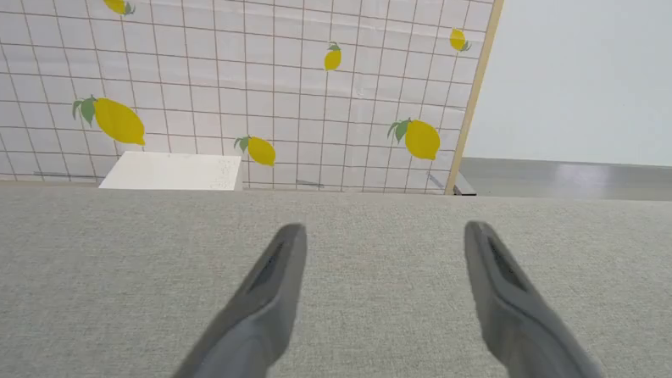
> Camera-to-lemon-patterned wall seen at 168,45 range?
Close to 0.734 m.
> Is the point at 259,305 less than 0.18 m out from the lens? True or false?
True
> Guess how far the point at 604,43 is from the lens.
Looks like 0.975 m.
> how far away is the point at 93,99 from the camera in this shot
0.771 m.
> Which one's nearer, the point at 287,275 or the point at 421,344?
Closer: the point at 287,275
